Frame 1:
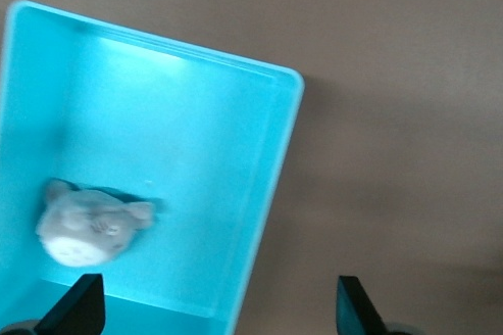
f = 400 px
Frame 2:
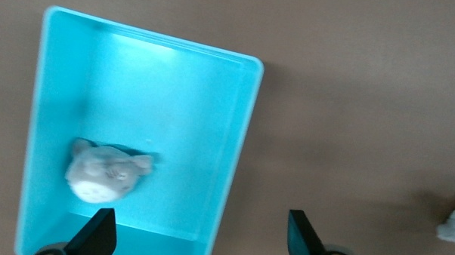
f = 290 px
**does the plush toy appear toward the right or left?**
left

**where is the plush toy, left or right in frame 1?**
left

